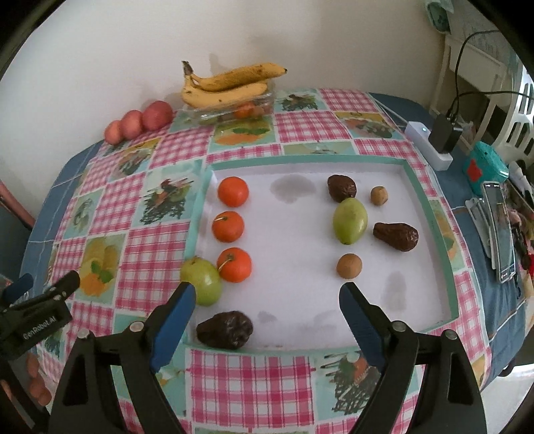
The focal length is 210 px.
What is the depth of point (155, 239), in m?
0.252
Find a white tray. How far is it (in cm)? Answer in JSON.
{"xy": [294, 240], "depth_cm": 22.6}
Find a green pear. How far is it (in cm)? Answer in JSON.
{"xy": [201, 280], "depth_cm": 17.3}
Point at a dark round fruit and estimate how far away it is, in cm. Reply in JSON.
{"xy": [341, 189], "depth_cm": 22.3}
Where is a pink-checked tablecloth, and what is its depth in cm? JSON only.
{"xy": [140, 200], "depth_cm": 29.4}
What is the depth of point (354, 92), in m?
0.399
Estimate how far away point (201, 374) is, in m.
0.164
